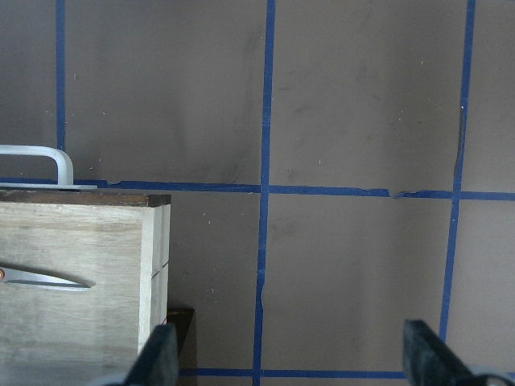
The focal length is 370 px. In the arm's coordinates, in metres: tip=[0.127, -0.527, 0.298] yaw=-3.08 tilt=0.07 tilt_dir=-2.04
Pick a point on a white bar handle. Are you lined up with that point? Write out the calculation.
White bar handle: pixel (65, 166)
Where the gripper would land: (263, 229)
Offset right in the image: about -0.163 m
Offset up in the image: about 0.077 m
Image right, in the arm's axes = (cos(yaw), sin(yaw)) = (cos(-3.08), sin(-3.08)) = (-0.998, -0.062)
Image up, in the arm's axes = (-sin(yaw), cos(yaw)) = (0.062, -0.998)
Move = offset right * image right + offset up * image up = -0.163 * (-0.998, -0.062) + 0.077 * (0.062, -0.998) = (0.167, -0.067) m
Goal = tip + move = (0.127, -0.527) + (0.167, -0.067) = (0.294, -0.594) m
Length of the move = sqrt(0.167^2 + (-0.067)^2) = 0.180 m
Lined up (within 0.02 m)? 0.180 >= 0.02, so no
